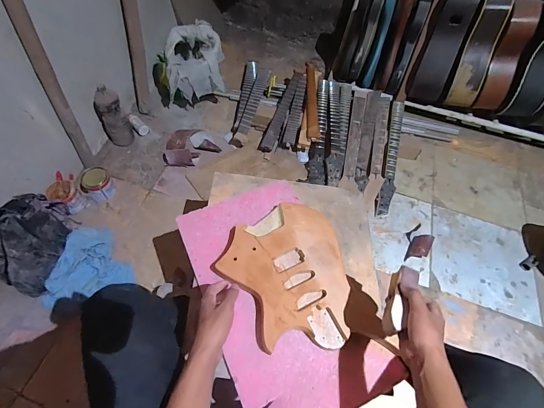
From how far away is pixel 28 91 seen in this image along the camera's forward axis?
0.953 metres

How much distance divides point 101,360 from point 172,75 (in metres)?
1.221

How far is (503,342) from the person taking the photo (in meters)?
1.108

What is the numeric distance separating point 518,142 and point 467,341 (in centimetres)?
118.1

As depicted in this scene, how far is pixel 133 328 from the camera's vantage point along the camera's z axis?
443 millimetres

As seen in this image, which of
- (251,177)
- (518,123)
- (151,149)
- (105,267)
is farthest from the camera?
(518,123)

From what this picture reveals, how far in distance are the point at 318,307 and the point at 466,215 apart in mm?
1032

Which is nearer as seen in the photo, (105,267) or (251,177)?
(251,177)

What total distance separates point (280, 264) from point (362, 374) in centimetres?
27.3

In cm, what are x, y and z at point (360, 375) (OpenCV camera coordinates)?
(17.6, 34.6, 63.5)

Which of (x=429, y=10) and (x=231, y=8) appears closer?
(x=429, y=10)

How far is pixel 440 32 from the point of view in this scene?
134.5 centimetres

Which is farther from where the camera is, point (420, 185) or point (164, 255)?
point (420, 185)

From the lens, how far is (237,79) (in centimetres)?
178.4

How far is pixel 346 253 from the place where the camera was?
78.9 cm

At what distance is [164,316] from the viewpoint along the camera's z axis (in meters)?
0.566

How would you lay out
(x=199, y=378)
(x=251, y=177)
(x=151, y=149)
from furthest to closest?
(x=151, y=149) → (x=251, y=177) → (x=199, y=378)

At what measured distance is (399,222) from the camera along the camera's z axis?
1.315 metres

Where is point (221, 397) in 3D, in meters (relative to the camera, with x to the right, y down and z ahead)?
(-0.098, 0.369, 0.579)

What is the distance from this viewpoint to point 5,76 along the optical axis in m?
0.882

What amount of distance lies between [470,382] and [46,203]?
1.353 meters

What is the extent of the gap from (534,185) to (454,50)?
740 mm

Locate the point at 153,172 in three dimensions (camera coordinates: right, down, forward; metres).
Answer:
(-0.547, -0.146, 1.325)
